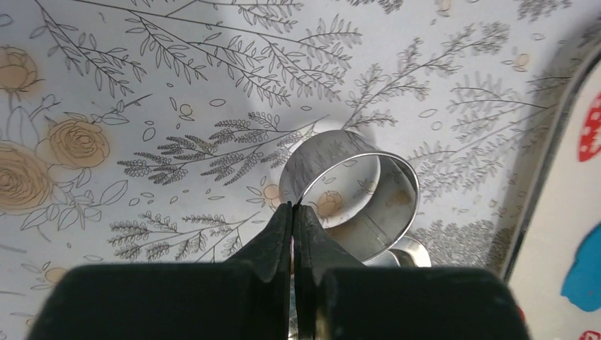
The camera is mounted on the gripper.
> How far does the point at (x=113, y=99) lie from the point of view of this shot? In cm, please.
14.9
> Let me know the depth of the point at (x=434, y=217). In cm, please.
22.1
> Relative to the camera, is the point at (x=511, y=275) farther off than the point at (x=344, y=89)? (Y/N)
Y
> What's the distance from my viewpoint to the point at (x=271, y=206)? In cm, please.
19.1
> Judging by depth only, is the point at (x=534, y=256) nearer to the viewer than the point at (x=72, y=71)? (Y/N)
N
